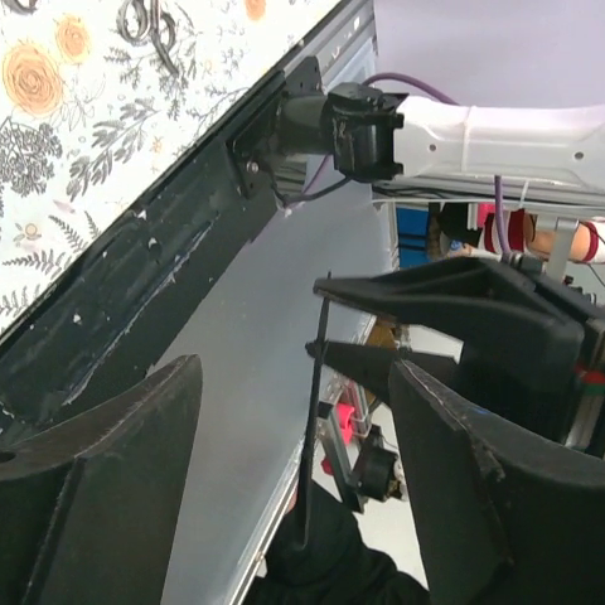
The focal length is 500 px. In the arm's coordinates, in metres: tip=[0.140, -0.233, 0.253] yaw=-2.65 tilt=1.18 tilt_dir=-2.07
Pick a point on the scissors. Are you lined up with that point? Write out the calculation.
Scissors: at (136, 38)
Going straight down, the gripper lands: left of the picture
Offset right in the picture ≈ 0.187 m
Offset up in the picture ≈ 0.130 m
Picture right, in the arm's axes = (cos(yaw), sin(yaw)) = (cos(-2.65), sin(-2.65)) = (-0.882, -0.472)
Picture up, in the arm's axes = (-sin(yaw), cos(yaw)) = (0.472, -0.882)
Move = offset right · picture right + offset up · picture up = 0.187 · (-0.882, -0.472) + 0.130 · (0.472, -0.882) = (-0.104, -0.203) m
New position = tip + move = (0.140, -0.233) + (-0.104, -0.203) = (0.036, -0.436) m
Length of the move = √((-0.104)² + (-0.203)²) = 0.228 m
Lined up (within 0.02 m)? 0.228 ≥ 0.02, so no
